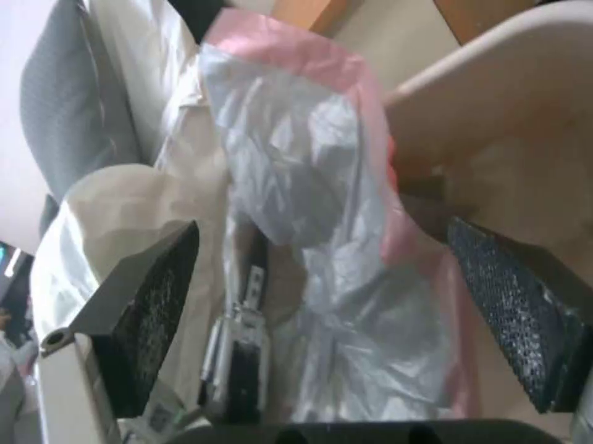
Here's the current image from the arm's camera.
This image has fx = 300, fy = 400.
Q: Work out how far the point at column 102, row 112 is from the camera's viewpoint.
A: Roughly 619 mm
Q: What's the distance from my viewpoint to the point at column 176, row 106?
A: Roughly 646 mm
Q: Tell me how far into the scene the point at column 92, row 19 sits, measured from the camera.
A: Roughly 630 mm
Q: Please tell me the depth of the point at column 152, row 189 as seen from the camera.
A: Roughly 468 mm
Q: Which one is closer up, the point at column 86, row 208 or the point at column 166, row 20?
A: The point at column 86, row 208
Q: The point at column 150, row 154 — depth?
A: Roughly 702 mm
